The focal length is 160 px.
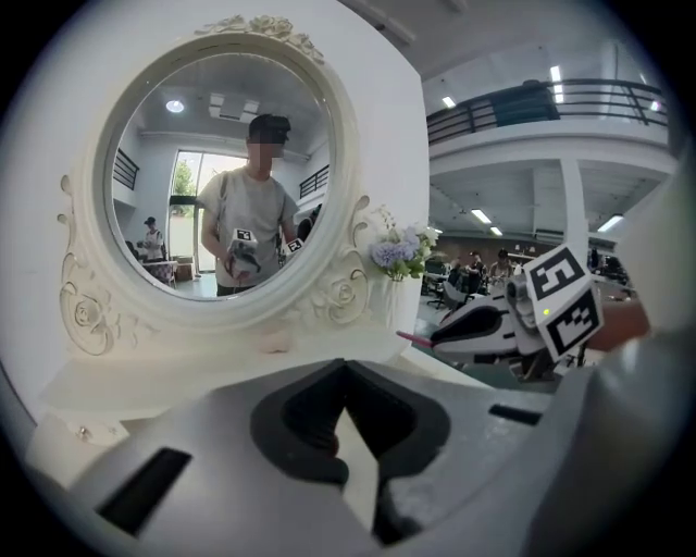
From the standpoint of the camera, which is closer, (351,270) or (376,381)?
(376,381)

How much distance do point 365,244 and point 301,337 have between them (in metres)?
0.26

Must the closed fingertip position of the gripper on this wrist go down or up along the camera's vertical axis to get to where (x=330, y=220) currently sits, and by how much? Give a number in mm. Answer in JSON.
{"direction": "up", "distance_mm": 167}

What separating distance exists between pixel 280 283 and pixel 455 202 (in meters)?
4.56

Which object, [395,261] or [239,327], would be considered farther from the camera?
[395,261]

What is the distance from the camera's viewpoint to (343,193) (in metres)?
0.32

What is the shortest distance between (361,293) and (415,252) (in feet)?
0.53

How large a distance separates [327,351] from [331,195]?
1.032 feet

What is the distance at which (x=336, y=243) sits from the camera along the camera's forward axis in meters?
0.33

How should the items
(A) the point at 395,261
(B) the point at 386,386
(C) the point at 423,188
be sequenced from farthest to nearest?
(C) the point at 423,188, (A) the point at 395,261, (B) the point at 386,386

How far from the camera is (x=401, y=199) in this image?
459 mm

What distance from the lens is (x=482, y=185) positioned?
7.628 feet

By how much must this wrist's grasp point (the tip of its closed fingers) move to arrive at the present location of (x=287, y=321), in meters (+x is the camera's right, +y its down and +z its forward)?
(-0.124, 0.033, 0.200)

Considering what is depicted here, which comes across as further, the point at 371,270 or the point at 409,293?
the point at 409,293

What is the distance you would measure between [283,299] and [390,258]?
0.25 metres

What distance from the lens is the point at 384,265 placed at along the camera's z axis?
0.39 m

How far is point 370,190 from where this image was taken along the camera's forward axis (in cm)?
37.0

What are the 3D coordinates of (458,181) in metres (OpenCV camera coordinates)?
(2.051, -1.772, 2.397)

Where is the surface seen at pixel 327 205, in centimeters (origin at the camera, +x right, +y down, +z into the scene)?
(-3.7, -14.8, 31.5)

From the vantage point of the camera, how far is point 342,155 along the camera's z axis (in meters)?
0.30

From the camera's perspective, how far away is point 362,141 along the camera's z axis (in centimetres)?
33.0

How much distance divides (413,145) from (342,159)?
0.38m

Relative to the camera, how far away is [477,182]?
2245 millimetres

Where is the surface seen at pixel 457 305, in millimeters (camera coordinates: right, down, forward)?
(1216, 298, 1583)

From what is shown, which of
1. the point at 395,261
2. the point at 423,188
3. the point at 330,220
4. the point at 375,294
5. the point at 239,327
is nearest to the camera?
the point at 239,327

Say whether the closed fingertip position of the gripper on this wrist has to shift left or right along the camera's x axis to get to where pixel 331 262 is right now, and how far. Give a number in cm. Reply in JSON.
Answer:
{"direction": "left", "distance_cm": 3.9}

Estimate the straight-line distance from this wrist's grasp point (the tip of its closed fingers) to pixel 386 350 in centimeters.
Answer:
24.1
